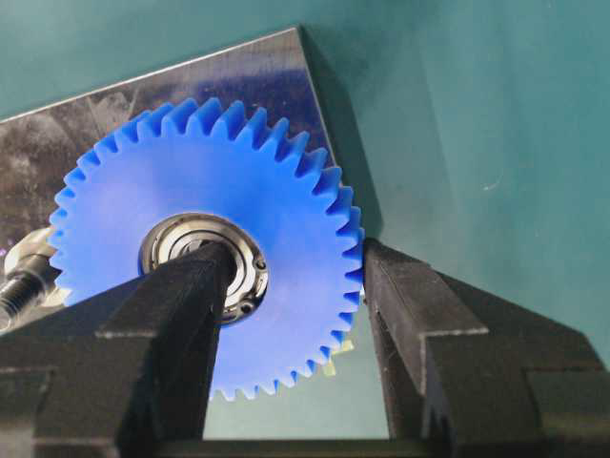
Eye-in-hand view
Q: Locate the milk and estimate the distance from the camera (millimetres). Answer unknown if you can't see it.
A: unknown
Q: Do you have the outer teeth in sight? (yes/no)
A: yes
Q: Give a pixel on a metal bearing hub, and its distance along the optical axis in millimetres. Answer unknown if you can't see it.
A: column 180, row 239, 158 millimetres
